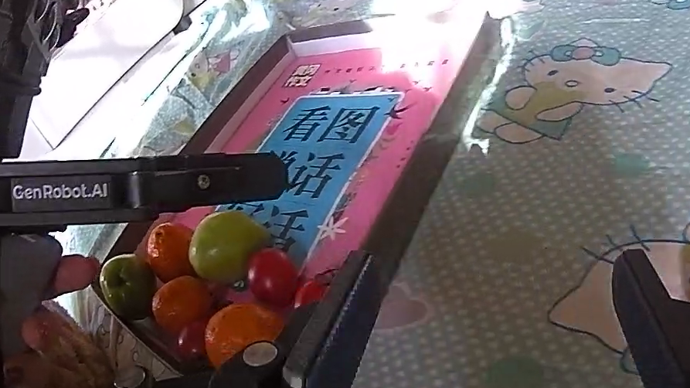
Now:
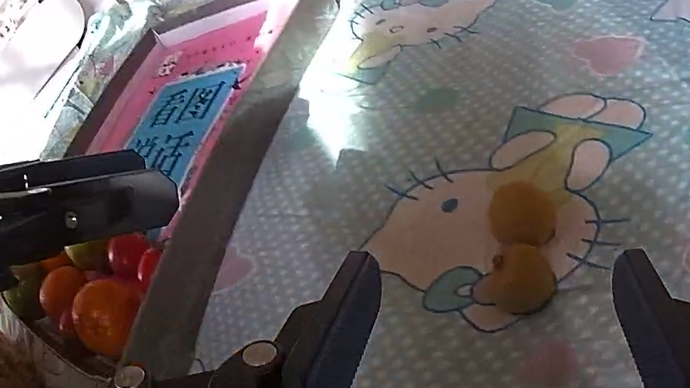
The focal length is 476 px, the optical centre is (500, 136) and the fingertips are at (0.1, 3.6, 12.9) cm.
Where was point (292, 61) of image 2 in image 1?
[461, 98]
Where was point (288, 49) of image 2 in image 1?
[458, 86]
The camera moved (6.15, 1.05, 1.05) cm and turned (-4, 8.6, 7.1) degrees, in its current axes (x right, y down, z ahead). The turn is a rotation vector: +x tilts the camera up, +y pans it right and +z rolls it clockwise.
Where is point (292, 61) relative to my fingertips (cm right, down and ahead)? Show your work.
In image 1: (461, 98)
Lens distortion: too large to triangulate
Depth by eye ~ 27.8 cm
Right of the camera ~ -13.1 cm
Down from the camera ~ -4.7 cm
From the fingertips = (right, down, depth) - fingertips = (-13.1, -4.7, 27.8) - (0.1, 3.6, 12.9) = (-13.2, -8.3, 14.9) cm
Would the fingertips close on that exact spot? no
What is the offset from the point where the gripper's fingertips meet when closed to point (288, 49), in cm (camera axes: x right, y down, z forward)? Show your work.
In image 1: (458, 86)
Lens distortion: too large to triangulate
Depth by eye ~ 27.5 cm
Right of the camera ~ -13.3 cm
Down from the camera ~ -5.4 cm
From the fingertips = (right, down, depth) - fingertips = (-13.3, -5.4, 27.5) - (0.1, 3.6, 12.9) = (-13.4, -9.0, 14.6) cm
Would the fingertips close on that exact spot? no
